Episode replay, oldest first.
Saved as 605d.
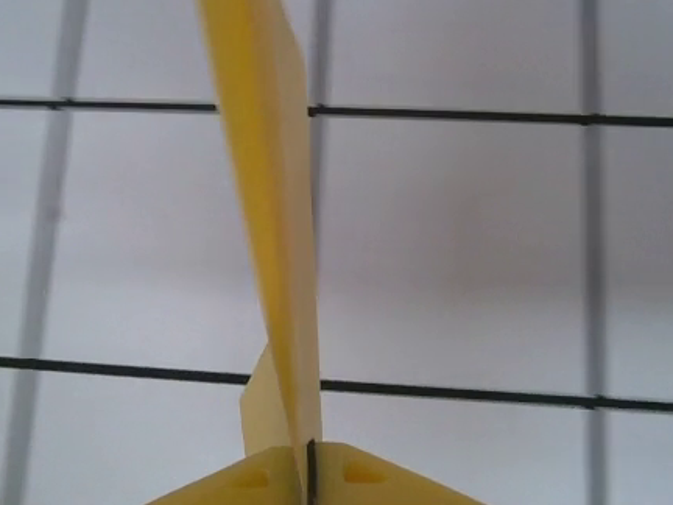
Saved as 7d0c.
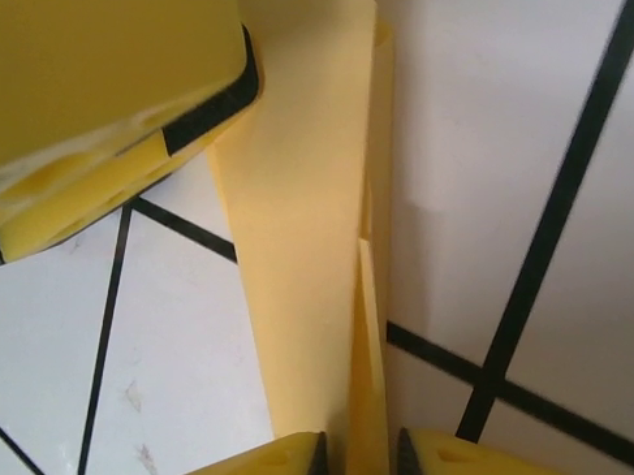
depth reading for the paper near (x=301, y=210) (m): 0.10
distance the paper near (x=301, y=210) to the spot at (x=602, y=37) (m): 0.06
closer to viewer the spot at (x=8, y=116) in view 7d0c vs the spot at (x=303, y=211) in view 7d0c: spot at (x=8, y=116) in view 7d0c
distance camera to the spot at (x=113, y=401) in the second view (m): 0.14
